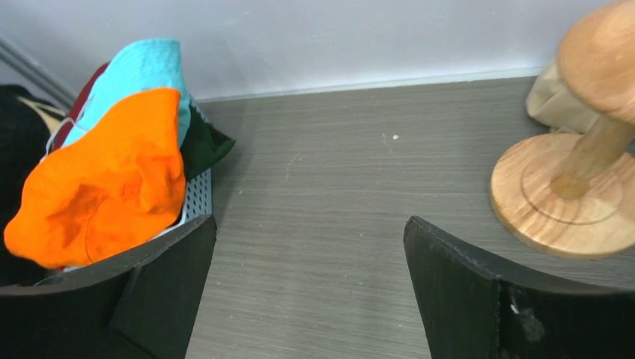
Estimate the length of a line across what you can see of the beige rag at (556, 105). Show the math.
True size ~ 8.5 cm
Edge pixels: (535, 78), (577, 132)
Size in pixels = sqrt((577 - 535)**2 + (132 - 78)**2) = 68 px
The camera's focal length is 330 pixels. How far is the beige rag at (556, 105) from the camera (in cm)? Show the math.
Distance from the camera = focal length * true size / size in pixels = 330 * 8.5 / 68 = 41.2 cm
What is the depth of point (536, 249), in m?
0.357
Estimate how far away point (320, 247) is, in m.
0.442
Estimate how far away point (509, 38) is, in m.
0.460
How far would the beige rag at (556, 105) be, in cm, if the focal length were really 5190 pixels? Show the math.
Distance from the camera = focal length * true size / size in pixels = 5190 * 8.5 / 68 = 648.8 cm
